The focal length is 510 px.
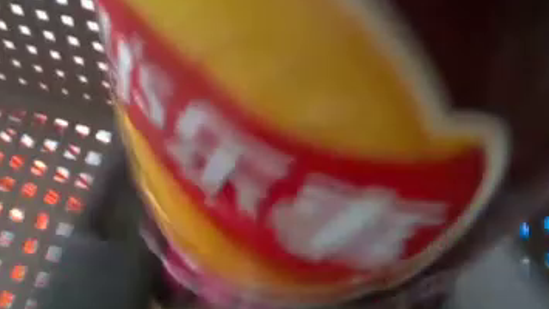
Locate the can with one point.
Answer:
(269, 142)

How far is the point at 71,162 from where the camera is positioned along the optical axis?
0.22m

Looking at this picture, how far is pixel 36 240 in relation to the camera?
208 millimetres

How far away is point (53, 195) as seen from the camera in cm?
21.6

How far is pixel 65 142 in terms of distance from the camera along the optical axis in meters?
0.22

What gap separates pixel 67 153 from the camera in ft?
0.73

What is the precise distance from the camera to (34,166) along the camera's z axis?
21.9 centimetres

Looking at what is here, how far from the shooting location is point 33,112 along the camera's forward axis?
227 mm
